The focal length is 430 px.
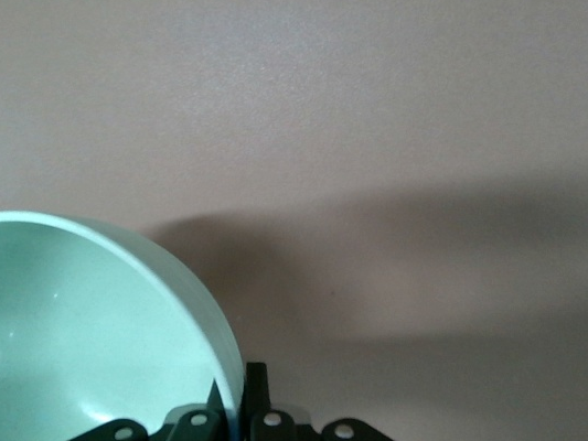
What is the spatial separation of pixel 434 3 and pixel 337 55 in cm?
4.0

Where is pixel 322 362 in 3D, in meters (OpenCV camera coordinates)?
(0.013, 0.067, 0.201)

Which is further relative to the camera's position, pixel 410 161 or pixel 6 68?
pixel 6 68

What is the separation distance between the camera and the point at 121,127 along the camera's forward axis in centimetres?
20.2

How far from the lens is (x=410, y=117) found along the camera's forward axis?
17.5 cm

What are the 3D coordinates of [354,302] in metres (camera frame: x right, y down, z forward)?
(0.027, 0.037, 0.193)

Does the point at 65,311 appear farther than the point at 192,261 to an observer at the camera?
No

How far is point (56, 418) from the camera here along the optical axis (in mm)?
179

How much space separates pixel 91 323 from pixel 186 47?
5.12 inches

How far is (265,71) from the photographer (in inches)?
7.22

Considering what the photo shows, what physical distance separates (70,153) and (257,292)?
118 millimetres

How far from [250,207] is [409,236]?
0.071 meters

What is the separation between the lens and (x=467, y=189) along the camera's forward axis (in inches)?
6.88

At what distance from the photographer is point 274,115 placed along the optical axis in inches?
7.32

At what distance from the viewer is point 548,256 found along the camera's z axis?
0.567ft

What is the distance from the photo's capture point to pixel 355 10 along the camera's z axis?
0.172m

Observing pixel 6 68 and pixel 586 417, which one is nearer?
pixel 586 417

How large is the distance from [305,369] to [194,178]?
0.105 metres

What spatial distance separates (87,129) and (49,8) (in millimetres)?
59

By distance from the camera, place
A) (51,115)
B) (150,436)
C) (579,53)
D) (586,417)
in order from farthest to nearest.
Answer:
(51,115) → (586,417) → (579,53) → (150,436)

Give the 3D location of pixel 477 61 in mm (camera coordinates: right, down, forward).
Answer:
(69, -60, 166)

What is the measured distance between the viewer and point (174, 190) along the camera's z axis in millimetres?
202

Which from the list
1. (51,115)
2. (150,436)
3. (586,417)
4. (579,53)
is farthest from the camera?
(51,115)
